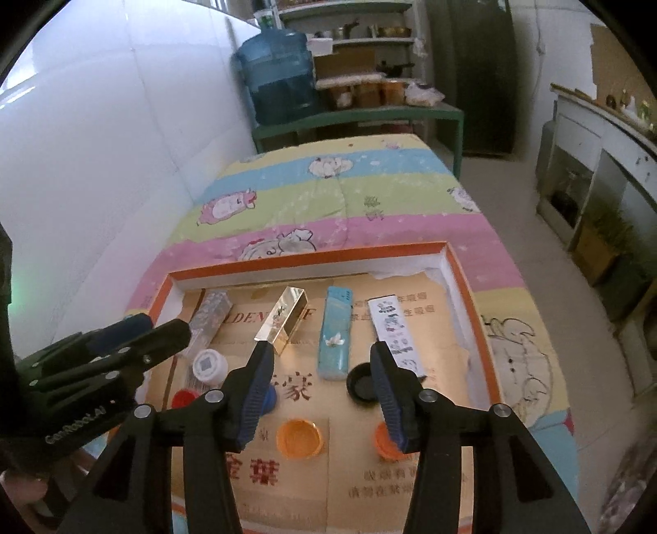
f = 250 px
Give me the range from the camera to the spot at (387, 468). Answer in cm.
12.8 centimetres
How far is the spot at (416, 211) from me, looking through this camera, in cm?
30.3 centimetres
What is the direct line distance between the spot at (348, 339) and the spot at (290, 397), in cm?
6.1 centimetres
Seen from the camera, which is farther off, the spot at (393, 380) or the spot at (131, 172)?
the spot at (131, 172)
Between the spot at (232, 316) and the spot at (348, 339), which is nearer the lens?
the spot at (348, 339)
